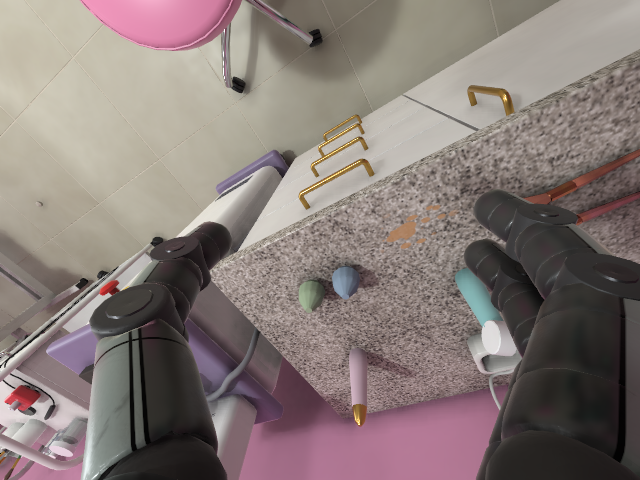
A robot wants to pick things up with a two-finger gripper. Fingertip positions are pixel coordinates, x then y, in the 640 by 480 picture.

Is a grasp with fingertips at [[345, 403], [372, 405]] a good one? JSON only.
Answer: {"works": true}

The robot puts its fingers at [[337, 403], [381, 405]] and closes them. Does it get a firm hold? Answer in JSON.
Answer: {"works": true}

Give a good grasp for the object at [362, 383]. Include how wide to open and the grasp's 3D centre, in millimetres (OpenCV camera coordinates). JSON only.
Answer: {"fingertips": [[345, 395], [374, 410]], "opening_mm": 60, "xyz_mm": [63, 258, 443]}

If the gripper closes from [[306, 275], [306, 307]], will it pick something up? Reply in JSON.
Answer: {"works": true}

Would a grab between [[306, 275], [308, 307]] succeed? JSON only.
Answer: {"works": true}

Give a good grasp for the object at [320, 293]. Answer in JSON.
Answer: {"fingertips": [[292, 291], [331, 293]]}

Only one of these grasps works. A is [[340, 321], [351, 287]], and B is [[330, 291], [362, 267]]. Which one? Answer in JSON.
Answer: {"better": "B", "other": "finger_hits_object"}

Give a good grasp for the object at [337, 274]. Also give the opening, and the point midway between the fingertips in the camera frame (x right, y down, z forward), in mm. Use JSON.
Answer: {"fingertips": [[339, 297], [352, 259]], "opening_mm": 74, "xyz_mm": [38, 58, 408]}

